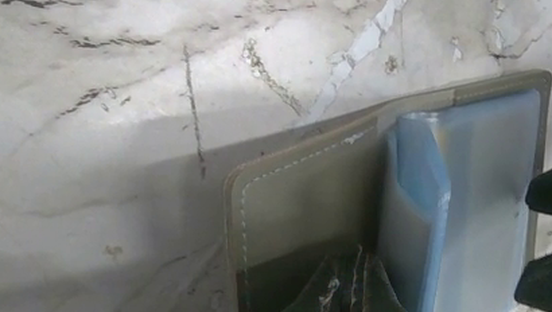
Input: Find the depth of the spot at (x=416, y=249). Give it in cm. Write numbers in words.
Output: Sixteen centimetres
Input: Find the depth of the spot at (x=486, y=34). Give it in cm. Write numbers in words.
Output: Twenty centimetres
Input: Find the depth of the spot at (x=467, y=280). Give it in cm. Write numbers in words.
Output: Twenty-one centimetres
